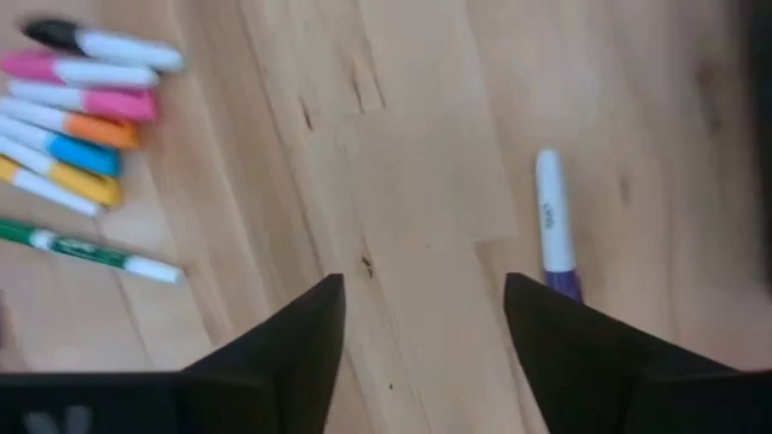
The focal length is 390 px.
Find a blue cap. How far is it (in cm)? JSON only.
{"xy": [98, 158], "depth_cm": 20.0}
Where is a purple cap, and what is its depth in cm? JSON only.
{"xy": [567, 281], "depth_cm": 16.4}
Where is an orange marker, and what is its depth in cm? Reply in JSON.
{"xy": [111, 133], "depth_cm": 19.6}
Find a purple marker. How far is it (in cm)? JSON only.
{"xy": [559, 259], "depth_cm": 16.2}
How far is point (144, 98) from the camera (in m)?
0.192
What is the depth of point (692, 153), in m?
0.154
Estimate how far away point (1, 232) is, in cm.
22.3
